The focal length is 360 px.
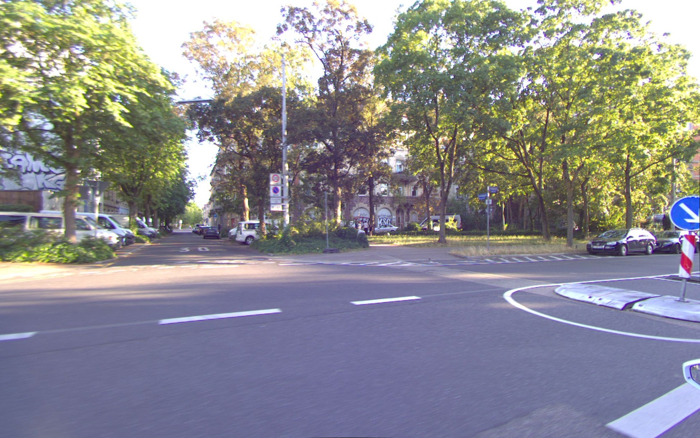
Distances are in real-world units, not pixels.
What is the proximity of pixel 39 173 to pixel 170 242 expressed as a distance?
13.9 m

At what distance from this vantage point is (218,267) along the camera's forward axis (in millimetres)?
12834

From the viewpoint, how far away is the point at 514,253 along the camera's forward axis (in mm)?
19108

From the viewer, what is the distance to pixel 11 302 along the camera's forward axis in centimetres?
715

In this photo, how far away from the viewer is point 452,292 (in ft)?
25.7

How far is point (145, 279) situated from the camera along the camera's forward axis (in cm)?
1015

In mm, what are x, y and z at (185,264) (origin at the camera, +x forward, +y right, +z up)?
(13496, -6298, -1546)

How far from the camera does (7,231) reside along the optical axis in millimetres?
14172

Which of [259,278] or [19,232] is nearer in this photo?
[259,278]

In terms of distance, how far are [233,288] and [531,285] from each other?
724 centimetres

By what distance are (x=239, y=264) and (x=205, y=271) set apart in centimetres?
185

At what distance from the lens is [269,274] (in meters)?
10.8

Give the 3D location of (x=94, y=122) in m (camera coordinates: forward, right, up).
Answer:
(17.30, -12.44, 4.57)

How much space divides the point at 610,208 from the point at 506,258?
24.6m

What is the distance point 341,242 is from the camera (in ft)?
67.8

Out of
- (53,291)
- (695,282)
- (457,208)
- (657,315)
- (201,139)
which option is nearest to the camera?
(657,315)

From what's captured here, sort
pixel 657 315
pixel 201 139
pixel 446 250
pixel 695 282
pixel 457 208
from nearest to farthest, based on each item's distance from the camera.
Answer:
pixel 657 315, pixel 695 282, pixel 446 250, pixel 201 139, pixel 457 208

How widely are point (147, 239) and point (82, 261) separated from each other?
18.9 m

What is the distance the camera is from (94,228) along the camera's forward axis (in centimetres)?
1539

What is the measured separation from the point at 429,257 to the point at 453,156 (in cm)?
1349

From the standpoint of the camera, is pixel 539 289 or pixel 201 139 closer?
pixel 539 289

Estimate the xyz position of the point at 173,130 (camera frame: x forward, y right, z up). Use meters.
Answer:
(16.40, -8.20, 4.01)

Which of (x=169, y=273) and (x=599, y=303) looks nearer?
(x=599, y=303)
